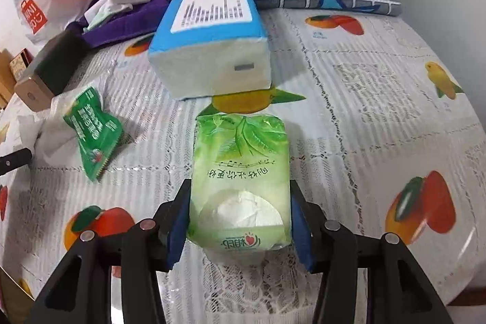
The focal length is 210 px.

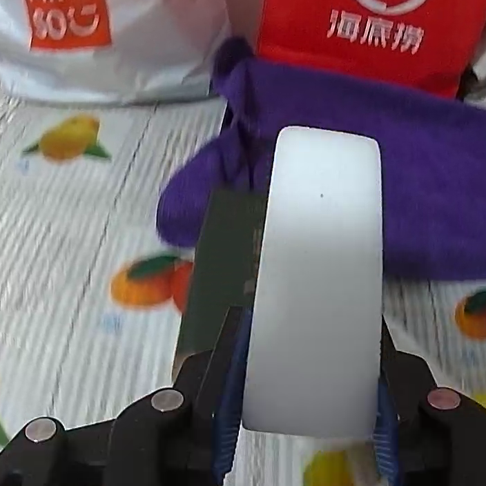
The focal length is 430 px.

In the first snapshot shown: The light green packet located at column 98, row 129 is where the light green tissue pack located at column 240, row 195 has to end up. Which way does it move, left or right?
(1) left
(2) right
1
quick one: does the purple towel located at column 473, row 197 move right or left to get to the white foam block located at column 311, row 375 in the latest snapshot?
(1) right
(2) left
2
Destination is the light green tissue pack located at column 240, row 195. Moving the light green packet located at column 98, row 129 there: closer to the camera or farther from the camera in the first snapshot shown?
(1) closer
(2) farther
1
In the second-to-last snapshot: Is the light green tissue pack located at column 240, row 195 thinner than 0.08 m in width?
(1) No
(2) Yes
2
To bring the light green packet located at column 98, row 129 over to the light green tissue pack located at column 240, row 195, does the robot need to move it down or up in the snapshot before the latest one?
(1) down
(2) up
1
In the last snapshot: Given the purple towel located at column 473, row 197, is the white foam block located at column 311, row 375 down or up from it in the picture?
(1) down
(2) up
1
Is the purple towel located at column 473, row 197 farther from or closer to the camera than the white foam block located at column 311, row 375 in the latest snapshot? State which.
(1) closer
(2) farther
2
